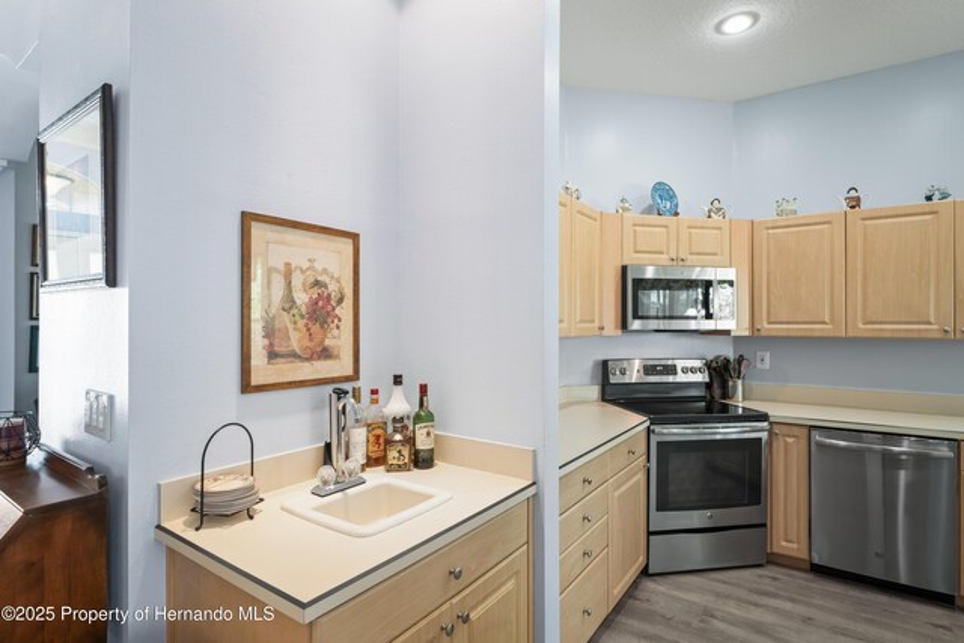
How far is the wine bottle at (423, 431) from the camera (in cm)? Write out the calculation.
Endpoints: (424, 382), (423, 469)
Actual size ~ 31.5 cm
Apparent size = sqrt((424 - 423)**2 + (469 - 382)**2) = 87 px
Focal length ~ 480 px
Depth = focal length * actual size / apparent size = 480 * 31.5 / 87 = 173.8 cm
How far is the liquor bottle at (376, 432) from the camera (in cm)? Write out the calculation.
Endpoints: (374, 387), (376, 466)
Actual size ~ 29.2 cm
Apparent size = sqrt((376 - 374)**2 + (466 - 387)**2) = 79 px
Depth = focal length * actual size / apparent size = 480 * 29.2 / 79 = 177.4 cm
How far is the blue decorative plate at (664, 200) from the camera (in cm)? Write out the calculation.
Endpoints: (664, 181), (664, 216)
Actual size ~ 24.0 cm
Apparent size = 216 - 181 = 35 px
Depth = focal length * actual size / apparent size = 480 * 24.0 / 35 = 329.1 cm
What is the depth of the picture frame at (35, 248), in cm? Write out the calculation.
Endpoints: (34, 222), (34, 268)
Actual size ~ 33.6 cm
Apparent size = 268 - 222 = 46 px
Depth = focal length * actual size / apparent size = 480 * 33.6 / 46 = 350.6 cm
